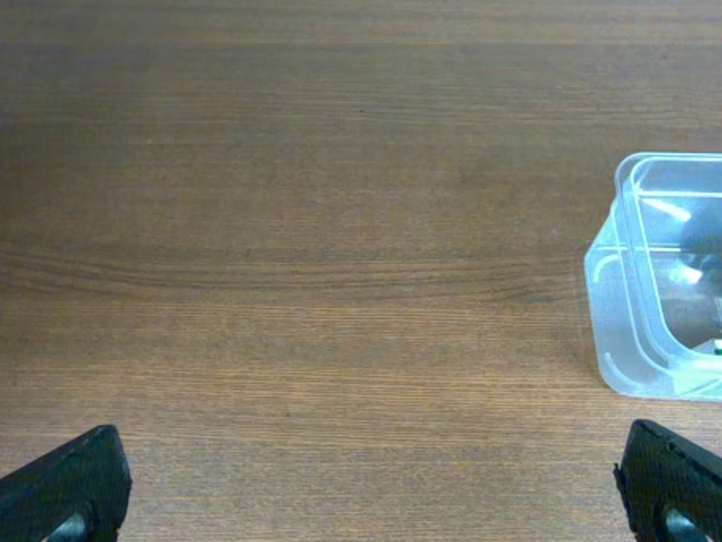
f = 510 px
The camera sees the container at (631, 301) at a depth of 276 mm.
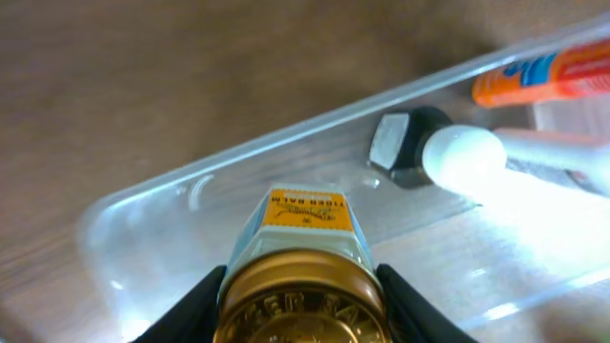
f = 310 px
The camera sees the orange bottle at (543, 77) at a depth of 176 mm.
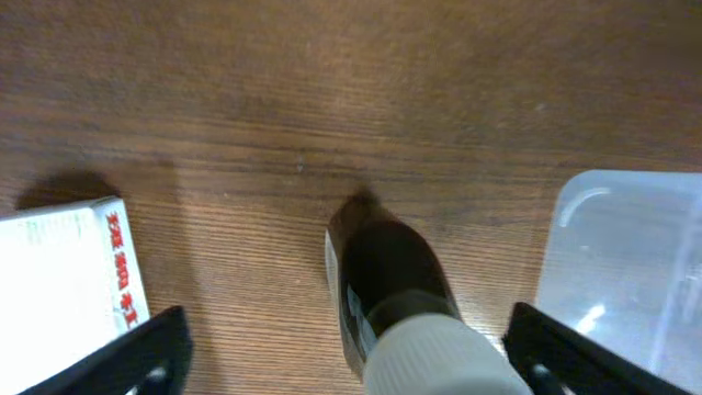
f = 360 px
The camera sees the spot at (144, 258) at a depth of 157 mm.
